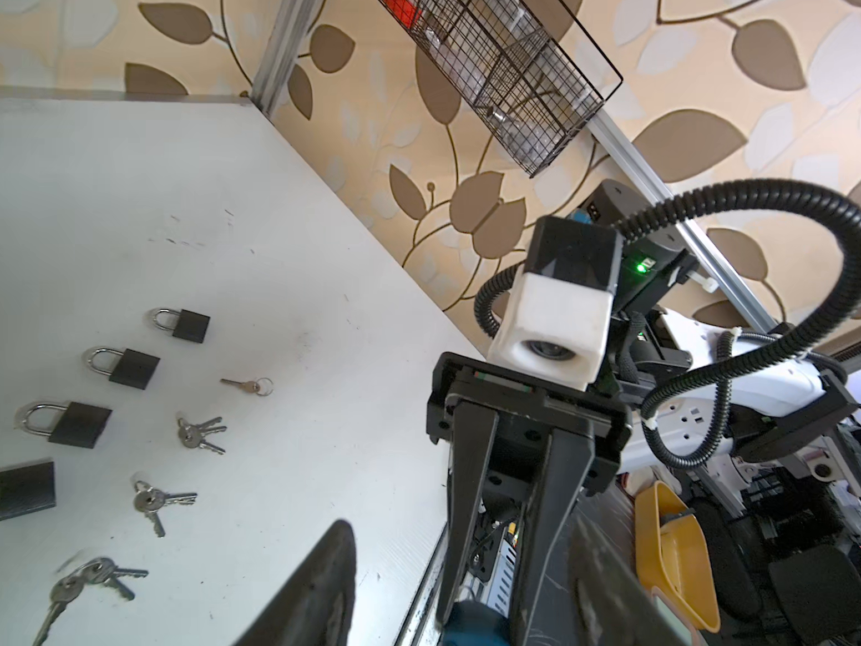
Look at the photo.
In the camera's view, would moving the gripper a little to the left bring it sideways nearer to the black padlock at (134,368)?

Yes

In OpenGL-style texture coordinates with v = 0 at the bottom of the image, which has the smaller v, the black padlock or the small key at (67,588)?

The small key

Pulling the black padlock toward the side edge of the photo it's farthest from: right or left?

Right

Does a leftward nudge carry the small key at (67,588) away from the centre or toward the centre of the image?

Away from the centre

